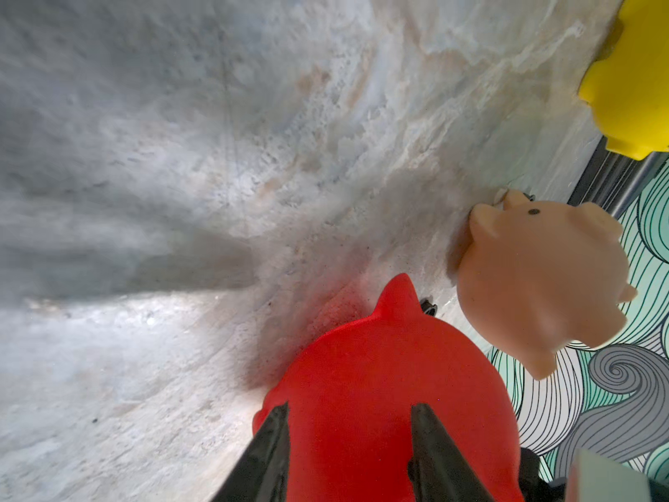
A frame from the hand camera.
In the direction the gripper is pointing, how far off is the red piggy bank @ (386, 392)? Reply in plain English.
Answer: The forward distance from the fingertips along the approach axis to the red piggy bank @ (386, 392) is 1.3 cm.
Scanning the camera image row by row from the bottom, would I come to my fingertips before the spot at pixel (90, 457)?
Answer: No.
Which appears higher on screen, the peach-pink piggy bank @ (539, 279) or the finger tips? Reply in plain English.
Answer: In the frame, the peach-pink piggy bank @ (539, 279) appears higher than the finger tips.
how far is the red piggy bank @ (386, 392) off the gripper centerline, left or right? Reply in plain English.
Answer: The sideways correction needed to align the end effector with the red piggy bank @ (386, 392) is 1.5 cm to the right.
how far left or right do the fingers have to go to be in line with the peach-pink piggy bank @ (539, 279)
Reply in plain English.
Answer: Taken left-right from the claw, the peach-pink piggy bank @ (539, 279) is located 12.6 cm to the right.
